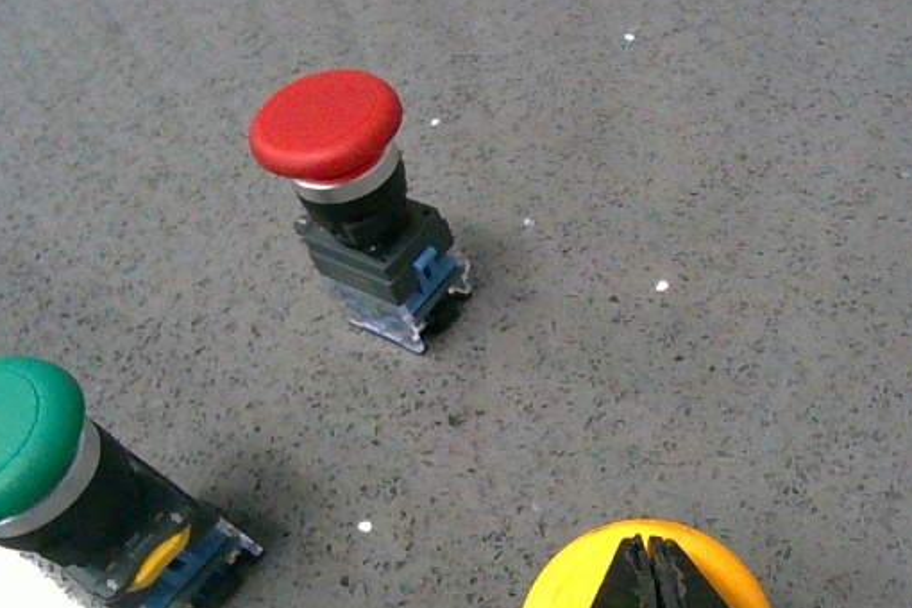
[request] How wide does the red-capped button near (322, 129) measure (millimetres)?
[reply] 38mm.
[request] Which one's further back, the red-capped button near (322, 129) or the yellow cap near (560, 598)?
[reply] The red-capped button.
